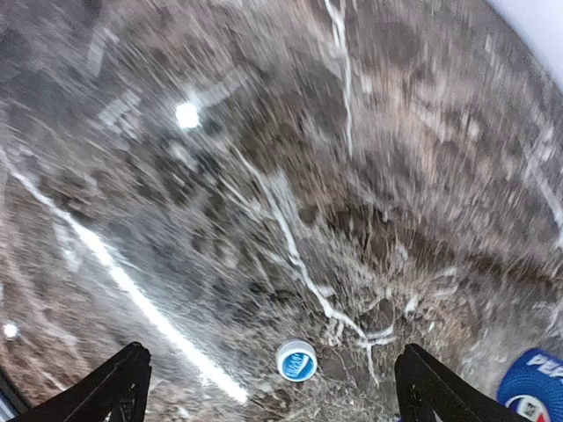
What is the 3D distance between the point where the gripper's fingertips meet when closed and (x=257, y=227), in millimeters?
124

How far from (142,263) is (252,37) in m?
0.191

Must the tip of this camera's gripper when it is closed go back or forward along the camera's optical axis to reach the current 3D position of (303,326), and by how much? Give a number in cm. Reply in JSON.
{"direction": "forward", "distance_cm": 11.9}

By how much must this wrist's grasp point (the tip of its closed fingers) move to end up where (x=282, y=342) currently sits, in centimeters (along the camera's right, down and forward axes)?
(0.7, 4.6, 11.9)

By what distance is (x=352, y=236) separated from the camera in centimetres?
21.1

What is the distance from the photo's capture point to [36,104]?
205 mm

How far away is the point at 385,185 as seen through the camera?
21.0cm

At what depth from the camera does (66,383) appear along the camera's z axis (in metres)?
0.212

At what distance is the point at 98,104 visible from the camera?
0.206 meters

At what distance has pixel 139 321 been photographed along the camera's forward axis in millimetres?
211

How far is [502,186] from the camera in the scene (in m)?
0.211

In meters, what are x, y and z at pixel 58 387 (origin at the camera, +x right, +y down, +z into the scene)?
(-0.214, 0.175, 0.212)

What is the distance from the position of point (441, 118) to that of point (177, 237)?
8.82 inches

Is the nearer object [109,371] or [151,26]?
[109,371]

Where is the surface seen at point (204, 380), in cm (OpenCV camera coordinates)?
(-5.5, 13.6, 21.3)

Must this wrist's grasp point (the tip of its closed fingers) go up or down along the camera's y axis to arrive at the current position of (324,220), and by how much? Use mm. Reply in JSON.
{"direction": "up", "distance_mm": 46}

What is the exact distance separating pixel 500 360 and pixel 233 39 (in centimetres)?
38.2

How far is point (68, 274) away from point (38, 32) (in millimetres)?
244

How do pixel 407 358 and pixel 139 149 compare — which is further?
pixel 139 149

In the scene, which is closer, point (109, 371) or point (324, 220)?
point (109, 371)

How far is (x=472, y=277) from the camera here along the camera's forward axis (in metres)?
0.213

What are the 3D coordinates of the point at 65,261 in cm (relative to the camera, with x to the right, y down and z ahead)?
(-17.4, 4.2, 20.9)

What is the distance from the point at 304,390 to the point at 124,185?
0.703 feet

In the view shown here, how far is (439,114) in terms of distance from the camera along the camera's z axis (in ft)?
0.683

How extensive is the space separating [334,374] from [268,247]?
118mm
